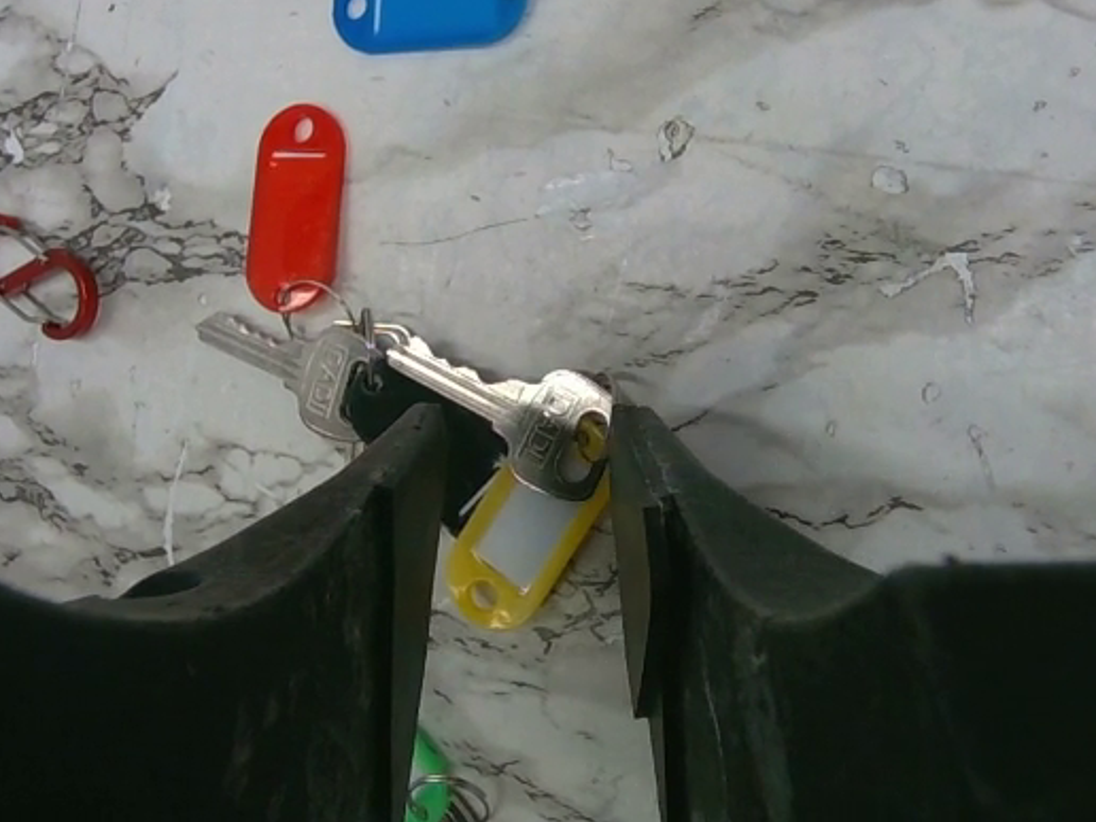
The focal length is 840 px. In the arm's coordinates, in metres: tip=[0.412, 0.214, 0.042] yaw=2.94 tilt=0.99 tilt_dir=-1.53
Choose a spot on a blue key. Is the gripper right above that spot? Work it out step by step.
Blue key: pixel (413, 1)
Going straight down, the gripper lands at: (567, 414)
Error right in the picture ~ -0.035 m
Error up in the picture ~ 0.091 m
Picture right, in the arm's axes = (cos(yaw), sin(yaw)) = (cos(2.94), sin(2.94)) = (-0.980, 0.200)
Picture up, in the arm's axes = (-sin(yaw), cos(yaw)) = (-0.200, -0.980)
Move = error right * picture right + error up * picture up = -0.035 * (-0.980, 0.200) + 0.091 * (-0.200, -0.980) = (0.016, -0.096) m
Goal = tip + move = (0.412, 0.214) + (0.016, -0.096) = (0.428, 0.118) m
Length of the move = sqrt(0.016**2 + (-0.096)**2) = 0.097 m
Lined up (within 0.02 m)? 0.097 >= 0.02, so no
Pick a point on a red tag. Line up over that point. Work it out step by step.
Red tag: pixel (298, 175)
Going straight down, the gripper lands at: (567, 414)
Error right in the picture ~ -0.064 m
Error up in the picture ~ 0.054 m
Picture right, in the arm's axes = (cos(yaw), sin(yaw)) = (cos(2.94), sin(2.94)) = (-0.980, 0.200)
Picture up, in the arm's axes = (-sin(yaw), cos(yaw)) = (-0.200, -0.980)
Move = error right * picture right + error up * picture up = -0.064 * (-0.980, 0.200) + 0.054 * (-0.200, -0.980) = (0.052, -0.066) m
Goal = tip + move = (0.412, 0.214) + (0.052, -0.066) = (0.464, 0.148) m
Length of the move = sqrt(0.052**2 + (-0.066)**2) = 0.084 m
Lined up already (within 0.02 m)? 0.084 >= 0.02, so no
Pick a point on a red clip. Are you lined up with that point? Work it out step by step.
Red clip: pixel (47, 260)
Going straight down, the gripper lands at: (567, 414)
Error right in the picture ~ -0.141 m
Error up in the picture ~ 0.039 m
Picture right, in the arm's axes = (cos(yaw), sin(yaw)) = (cos(2.94), sin(2.94)) = (-0.980, 0.200)
Picture up, in the arm's axes = (-sin(yaw), cos(yaw)) = (-0.200, -0.980)
Move = error right * picture right + error up * picture up = -0.141 * (-0.980, 0.200) + 0.039 * (-0.200, -0.980) = (0.130, -0.066) m
Goal = tip + move = (0.412, 0.214) + (0.130, -0.066) = (0.542, 0.148) m
Length of the move = sqrt(0.130**2 + (-0.066)**2) = 0.146 m
Lined up (within 0.02 m)? 0.146 >= 0.02, so no
